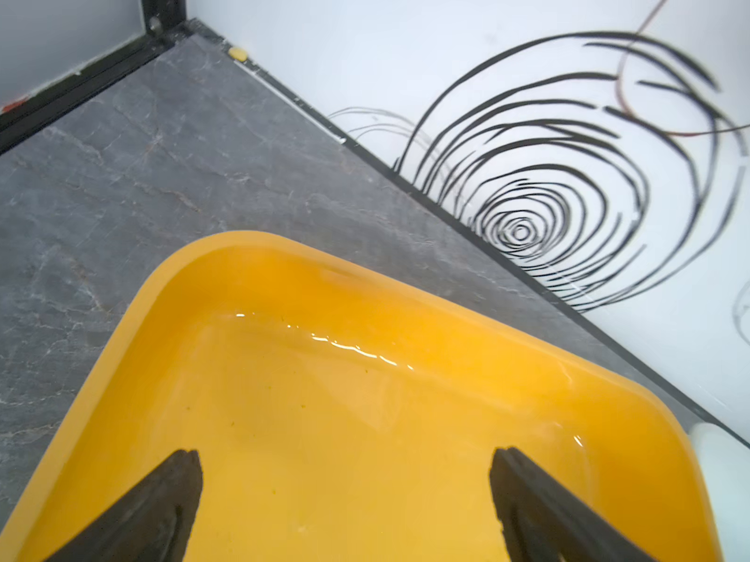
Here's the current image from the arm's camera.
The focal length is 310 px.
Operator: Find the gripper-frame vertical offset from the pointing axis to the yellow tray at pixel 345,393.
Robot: down by 7 centimetres
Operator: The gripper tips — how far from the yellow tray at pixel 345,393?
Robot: 12 centimetres
